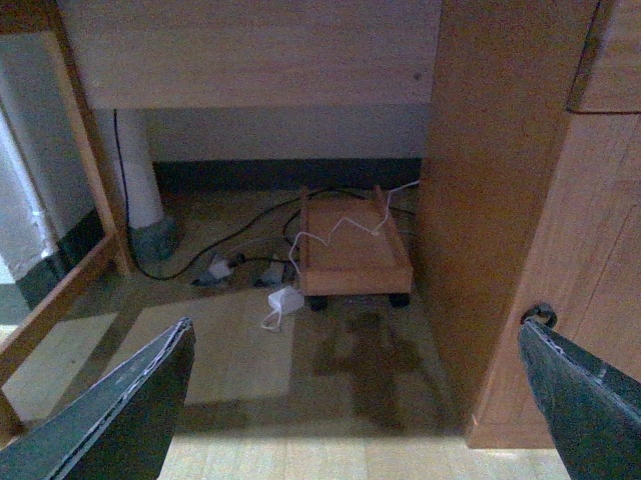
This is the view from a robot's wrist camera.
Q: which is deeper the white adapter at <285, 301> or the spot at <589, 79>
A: the white adapter at <285, 301>
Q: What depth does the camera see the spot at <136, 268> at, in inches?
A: ~41.4 in
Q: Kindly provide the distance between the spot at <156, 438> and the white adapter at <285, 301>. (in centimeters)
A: ~83.3 cm
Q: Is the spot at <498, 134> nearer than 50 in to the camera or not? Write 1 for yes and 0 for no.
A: 1
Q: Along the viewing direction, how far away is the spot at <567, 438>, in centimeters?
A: ~8.4 cm
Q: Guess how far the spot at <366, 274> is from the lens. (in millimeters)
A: ~881 mm
